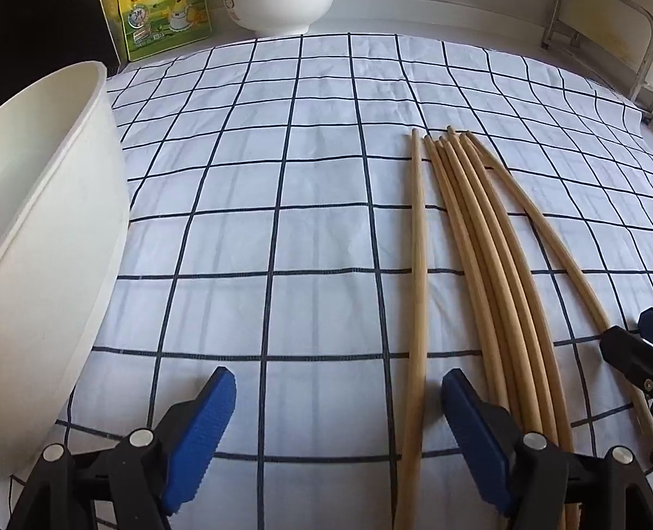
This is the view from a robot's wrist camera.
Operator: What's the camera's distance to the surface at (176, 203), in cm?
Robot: I'd say 17.5 centimeters.
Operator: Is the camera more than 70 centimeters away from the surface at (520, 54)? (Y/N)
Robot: N
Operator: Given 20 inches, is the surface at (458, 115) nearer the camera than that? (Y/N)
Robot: Y
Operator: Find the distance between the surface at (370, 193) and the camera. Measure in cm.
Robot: Depth: 17.1 centimeters.
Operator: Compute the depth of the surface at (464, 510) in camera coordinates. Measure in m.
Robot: It's roughly 0.088 meters from the lens.
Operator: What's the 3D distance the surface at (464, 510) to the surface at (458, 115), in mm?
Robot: I get 249 millimeters.
